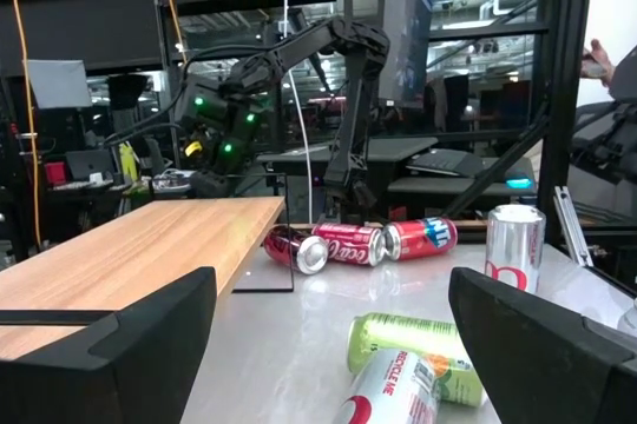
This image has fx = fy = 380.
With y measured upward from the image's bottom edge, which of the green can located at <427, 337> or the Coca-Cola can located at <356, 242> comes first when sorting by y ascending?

the green can

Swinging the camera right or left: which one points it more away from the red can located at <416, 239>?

left

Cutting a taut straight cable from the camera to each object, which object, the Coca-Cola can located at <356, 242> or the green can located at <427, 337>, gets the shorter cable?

the green can

